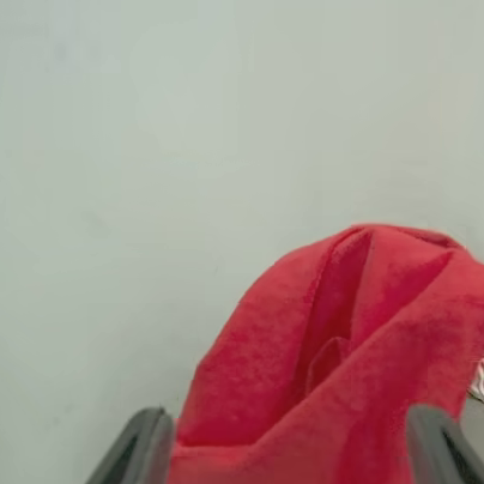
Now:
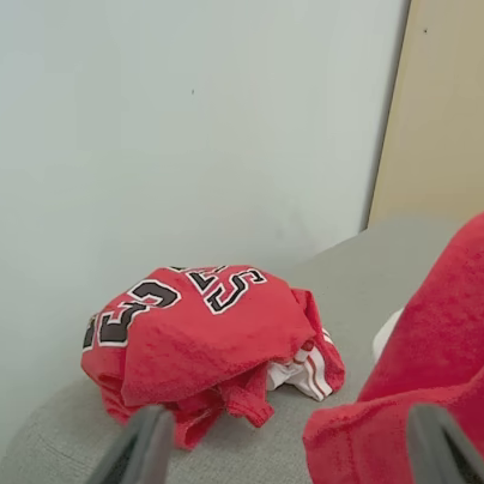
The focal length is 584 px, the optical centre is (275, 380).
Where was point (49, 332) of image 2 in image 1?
hidden
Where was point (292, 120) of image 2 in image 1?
[474, 139]
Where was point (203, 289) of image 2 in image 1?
hidden
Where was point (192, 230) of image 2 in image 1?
hidden
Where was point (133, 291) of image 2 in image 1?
hidden
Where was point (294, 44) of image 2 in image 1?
[483, 68]
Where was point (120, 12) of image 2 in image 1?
[330, 48]
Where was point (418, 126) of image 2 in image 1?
out of view
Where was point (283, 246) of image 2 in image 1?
hidden
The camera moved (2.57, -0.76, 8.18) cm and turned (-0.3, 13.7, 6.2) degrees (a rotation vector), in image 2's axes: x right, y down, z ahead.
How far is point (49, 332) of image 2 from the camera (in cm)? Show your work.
Match in image 1: hidden, so can't triangulate
Depth by eye ≈ 75.6 cm
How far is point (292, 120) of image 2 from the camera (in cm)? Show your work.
Match in image 1: (474, 139)
Lens distortion: small
Without the rotation = (474, 139) rotated by (0.3, -13.7, -6.2) degrees = (302, 134)
Shift in y = 134 − 120 = 14 px
Pixels from centre = 134 − 380 = -246 px
Depth = (focal length × move down − pixels from centre × move ahead) ÷ shift = (584 × (-0.76) − (-246) × 8.18) ÷ 14 = (-443.84 − (-2012.28)) ÷ 14 = 1568.44 ÷ 14 = 112.0 cm
